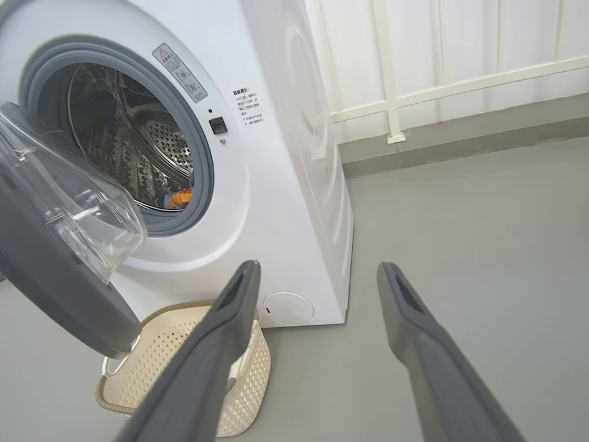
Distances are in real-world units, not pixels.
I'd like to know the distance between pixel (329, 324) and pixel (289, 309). 86 mm.
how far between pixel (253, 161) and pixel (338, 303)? 312 mm.
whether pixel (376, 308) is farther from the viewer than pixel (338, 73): No.
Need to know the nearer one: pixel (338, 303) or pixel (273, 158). Pixel (273, 158).
